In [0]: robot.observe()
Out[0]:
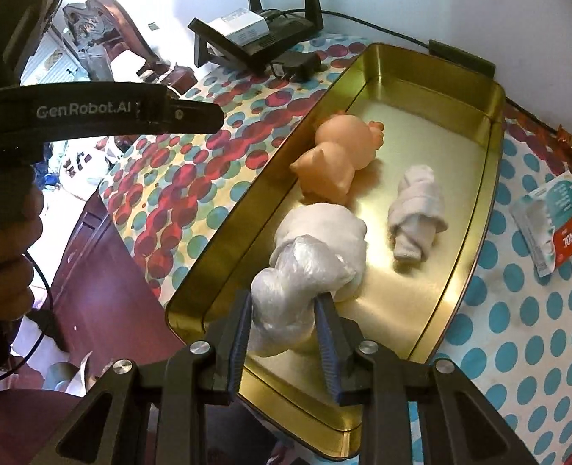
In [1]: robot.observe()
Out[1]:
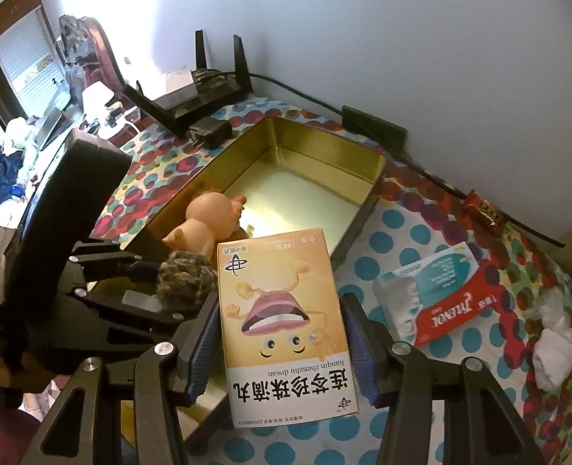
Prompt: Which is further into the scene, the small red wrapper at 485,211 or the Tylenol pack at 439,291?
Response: The small red wrapper is further away.

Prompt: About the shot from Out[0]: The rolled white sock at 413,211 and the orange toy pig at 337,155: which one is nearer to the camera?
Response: The rolled white sock.

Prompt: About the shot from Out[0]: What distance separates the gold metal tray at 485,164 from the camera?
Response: 17.7 centimetres or so.

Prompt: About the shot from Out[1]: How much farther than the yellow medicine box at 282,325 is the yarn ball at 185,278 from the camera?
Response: Around 7.1 centimetres deeper.

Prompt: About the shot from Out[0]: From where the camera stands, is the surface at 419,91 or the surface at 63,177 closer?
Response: The surface at 419,91, I think.

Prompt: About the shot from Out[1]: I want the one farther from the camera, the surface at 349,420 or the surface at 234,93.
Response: My answer is the surface at 234,93.

